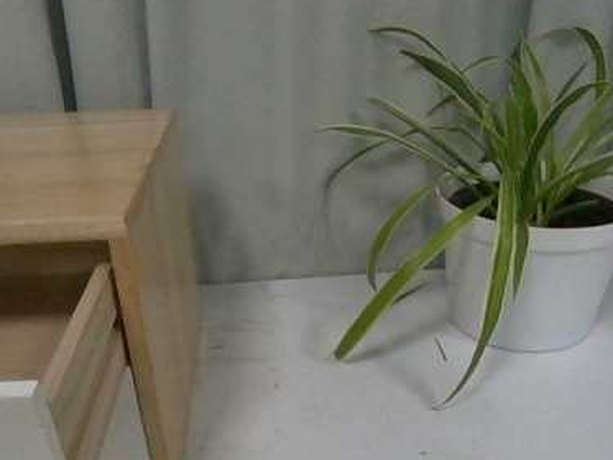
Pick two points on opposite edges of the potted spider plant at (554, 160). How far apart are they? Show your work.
Real size ≈ 28.7 cm
Edge pixels: (554, 31), (555, 348)
Apparent size = √((555 − 554)² + (348 − 31)²) = 317 px
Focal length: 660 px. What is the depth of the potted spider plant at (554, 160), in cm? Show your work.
Distance = focal length × real size ÷ apparent size = 660 × 28.7 ÷ 317 = 59.8 cm
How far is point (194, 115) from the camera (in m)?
0.61
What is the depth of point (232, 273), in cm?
71.7
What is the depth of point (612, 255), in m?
0.57
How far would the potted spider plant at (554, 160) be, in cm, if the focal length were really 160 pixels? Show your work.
Distance = focal length × real size ÷ apparent size = 160 × 28.7 ÷ 317 = 14.5 cm
